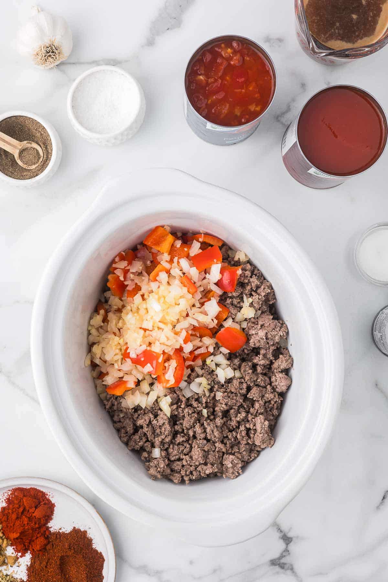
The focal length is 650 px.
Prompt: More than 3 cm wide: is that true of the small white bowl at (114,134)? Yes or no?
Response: yes

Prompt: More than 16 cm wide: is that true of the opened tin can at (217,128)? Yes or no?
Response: no

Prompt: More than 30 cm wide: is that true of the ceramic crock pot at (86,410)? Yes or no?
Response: no

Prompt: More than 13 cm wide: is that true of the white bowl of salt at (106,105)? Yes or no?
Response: no

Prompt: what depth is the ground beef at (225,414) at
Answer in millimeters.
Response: ~553 mm

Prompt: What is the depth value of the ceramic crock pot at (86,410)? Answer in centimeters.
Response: ~52.6 cm

